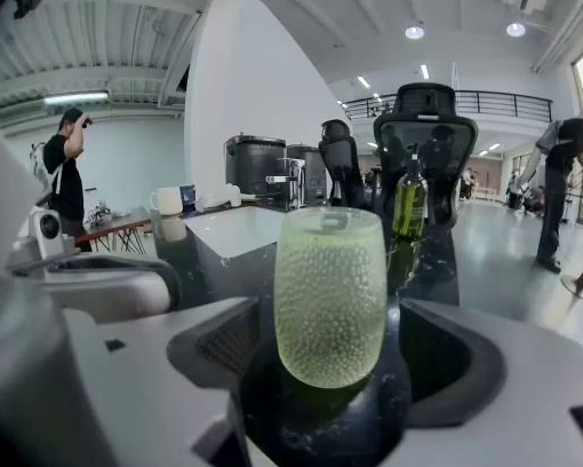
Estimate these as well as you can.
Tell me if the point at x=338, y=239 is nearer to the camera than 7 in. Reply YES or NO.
YES
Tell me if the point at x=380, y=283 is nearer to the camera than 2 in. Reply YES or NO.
NO
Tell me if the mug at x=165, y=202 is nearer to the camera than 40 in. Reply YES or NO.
YES
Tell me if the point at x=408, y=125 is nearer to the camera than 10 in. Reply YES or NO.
NO
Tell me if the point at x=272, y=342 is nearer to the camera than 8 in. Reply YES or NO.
YES
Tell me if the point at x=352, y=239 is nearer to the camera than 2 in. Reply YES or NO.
NO
